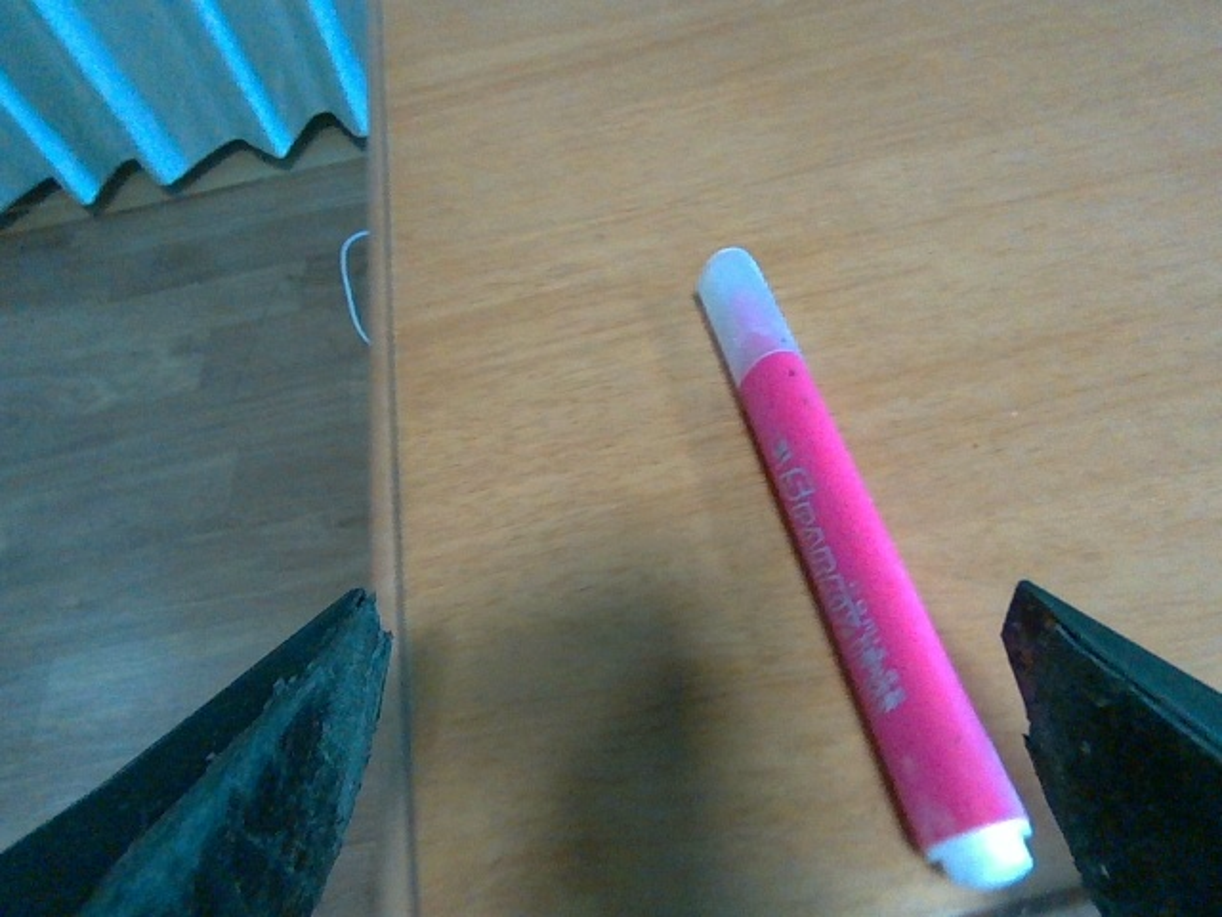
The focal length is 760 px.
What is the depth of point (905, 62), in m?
0.26
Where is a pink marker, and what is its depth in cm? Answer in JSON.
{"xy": [844, 562], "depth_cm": 13.4}
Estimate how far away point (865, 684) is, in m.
0.13
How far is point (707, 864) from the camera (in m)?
0.12
